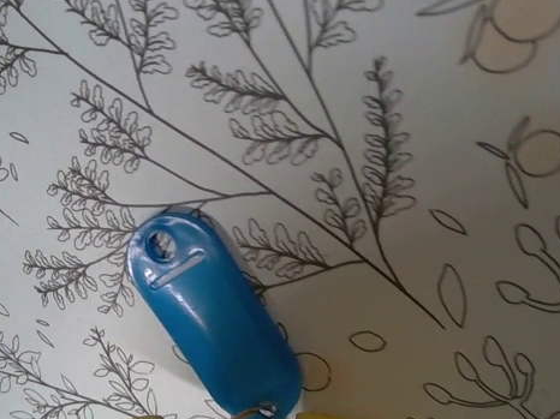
* **the blue-tagged key z-depth:** 9.5 cm
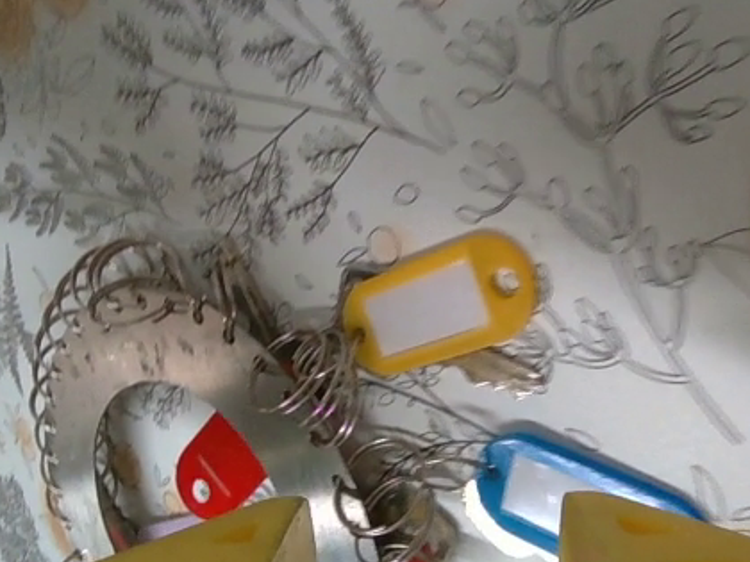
* **the blue tag located at (536, 486) z-depth:** 14.2 cm
